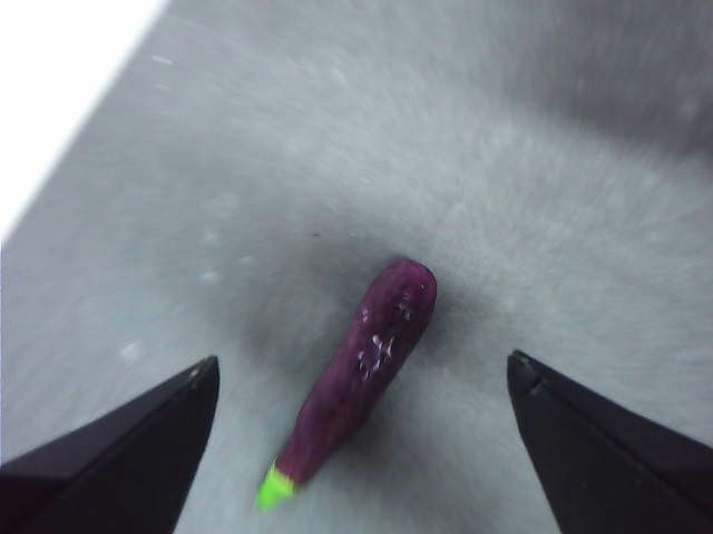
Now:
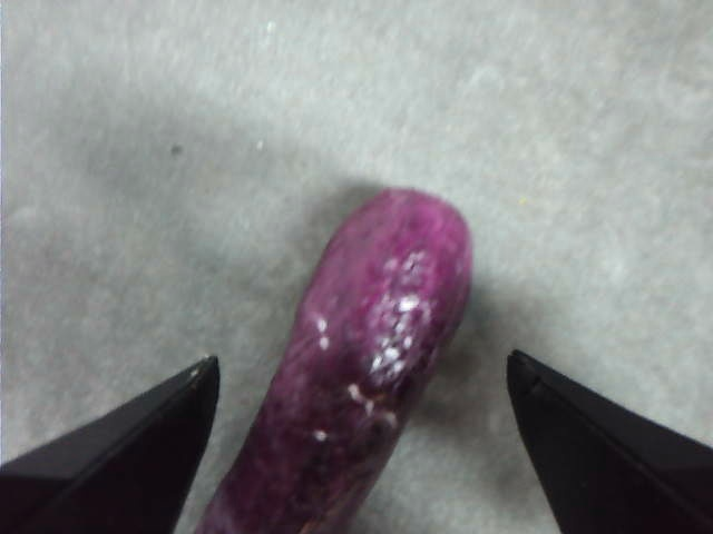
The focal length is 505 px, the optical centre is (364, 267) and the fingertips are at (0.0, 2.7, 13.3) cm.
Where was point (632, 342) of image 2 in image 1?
[512, 339]
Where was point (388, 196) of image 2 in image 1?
[402, 262]
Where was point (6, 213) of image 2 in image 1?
[236, 258]
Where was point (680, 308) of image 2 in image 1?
[536, 324]
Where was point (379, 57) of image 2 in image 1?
[412, 197]
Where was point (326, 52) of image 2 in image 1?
[388, 193]
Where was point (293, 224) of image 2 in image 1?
[364, 272]
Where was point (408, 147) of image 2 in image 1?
[421, 240]
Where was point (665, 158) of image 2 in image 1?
[537, 254]
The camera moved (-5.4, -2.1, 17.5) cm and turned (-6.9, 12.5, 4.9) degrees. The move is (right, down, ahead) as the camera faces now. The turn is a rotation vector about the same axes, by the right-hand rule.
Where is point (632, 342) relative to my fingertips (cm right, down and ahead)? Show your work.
Same point in image 1: (512, 339)
Lens distortion: small
With the camera's turn undone = (512, 339) rotated by (6.9, -12.5, -4.9) degrees = (400, 268)
Disparity in x = 400 - 632 = -232 px
Pixels from centre = 400 - 364 = 36 px
Depth = (focal length * move right - pixels from centre * move ahead) / disparity = (505 * (-5.4) - 36 * 17.5) / (-232) = (-2727 - 630) / (-232) = -3357 / (-232) = 14.5 cm
Right of the camera = (x - centre x) * depth / focal length = (632 - 364) * 14.5 / 505 = 7.7 cm
Down from the camera = (y - centre y) * depth / focal length = (342 - 267) * 14.5 / 505 = 2.2 cm
From the fingertips = (right, down, depth) - fingertips = (7.7, 2.2, 14.5) - (0.0, 2.7, 13.3) = (7.7, -0.5, 1.2) cm
Between the fingers? no
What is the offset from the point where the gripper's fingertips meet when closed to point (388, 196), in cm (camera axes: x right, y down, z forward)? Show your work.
Same point in image 1: (402, 262)
Lens distortion: small
With the camera's turn undone = (402, 262) rotated by (6.9, -12.5, -4.9) degrees = (288, 202)
Disparity in x = 288 - 388 = -100 px
Pixels from centre = 288 - 364 = -76 px
Depth = (focal length * move right - pixels from centre * move ahead) / disparity = (505 * (-5.4) - (-76) * 17.5) / (-100) = (-2727 - (-1330)) / (-100) = -1397 / (-100) = 14.0 cm
Right of the camera = (x - centre x) * depth / focal length = (388 - 364) * 14.0 / 505 = 0.7 cm
Down from the camera = (y - centre y) * depth / focal length = (196 - 267) * 14.0 / 505 = -2.0 cm
From the fingertips = (right, down, depth) - fingertips = (0.7, -2.0, 14.0) - (0.0, 2.7, 13.3) = (0.7, -4.7, 0.7) cm
Between the fingers? no
